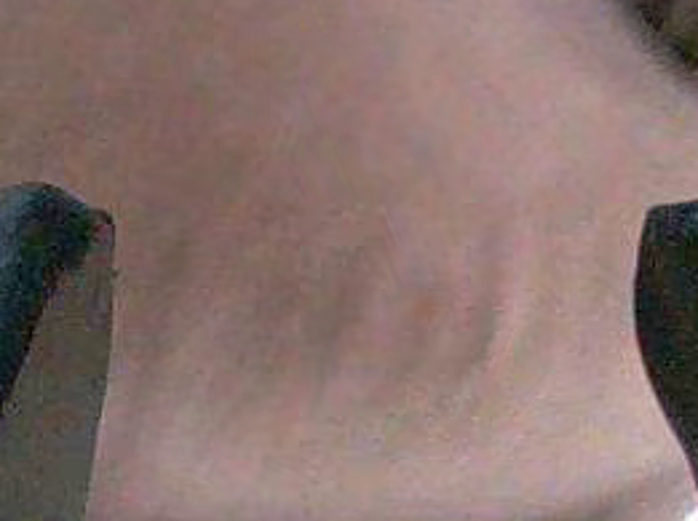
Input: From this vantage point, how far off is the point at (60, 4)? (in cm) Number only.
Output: 40.6
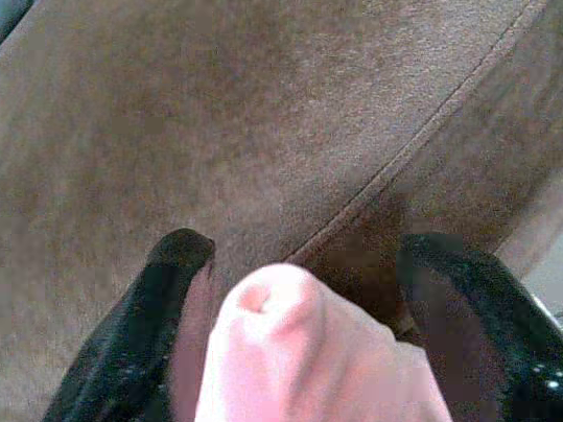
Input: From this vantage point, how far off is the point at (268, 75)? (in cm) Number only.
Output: 15.5
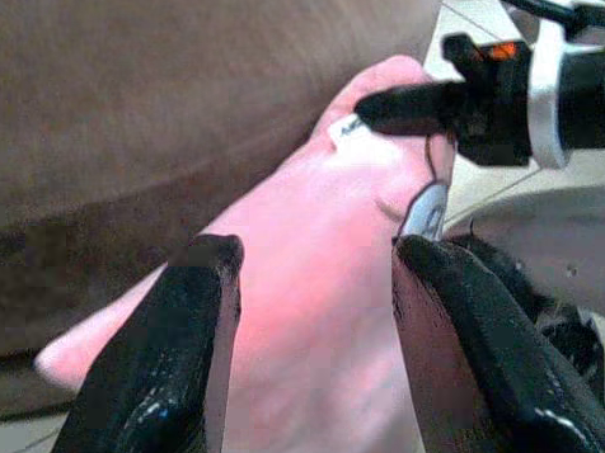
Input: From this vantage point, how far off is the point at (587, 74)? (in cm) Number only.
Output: 23.7
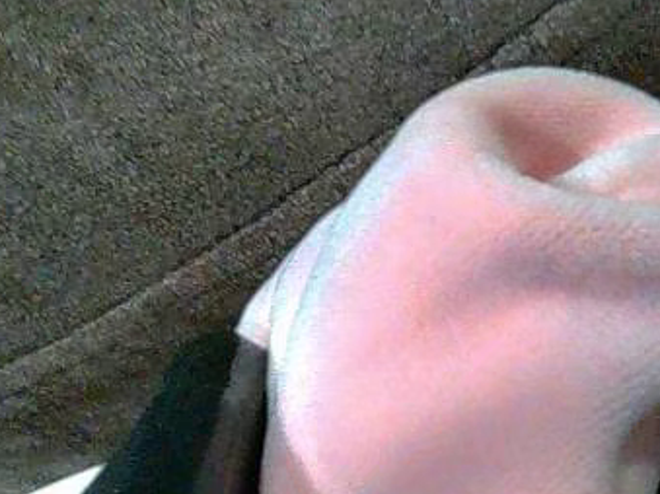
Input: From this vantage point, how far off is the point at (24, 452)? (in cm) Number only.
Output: 15.6
